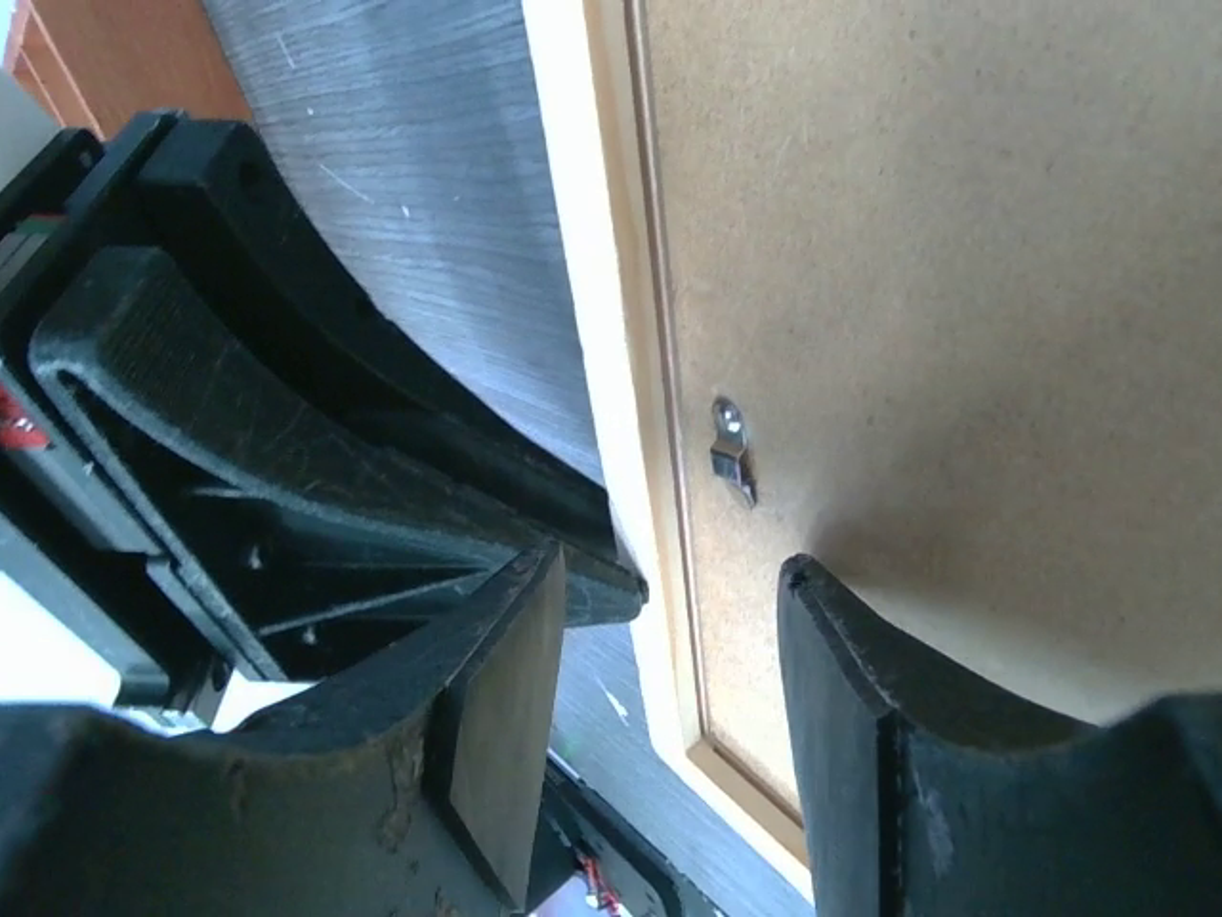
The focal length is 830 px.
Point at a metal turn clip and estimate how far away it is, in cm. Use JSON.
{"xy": [732, 449], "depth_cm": 15.1}
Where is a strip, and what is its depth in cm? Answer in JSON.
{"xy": [583, 249], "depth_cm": 14.4}
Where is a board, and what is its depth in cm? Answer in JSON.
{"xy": [1127, 287], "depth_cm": 8.6}
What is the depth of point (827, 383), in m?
0.125
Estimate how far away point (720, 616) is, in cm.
18.6
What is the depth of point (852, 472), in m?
0.131
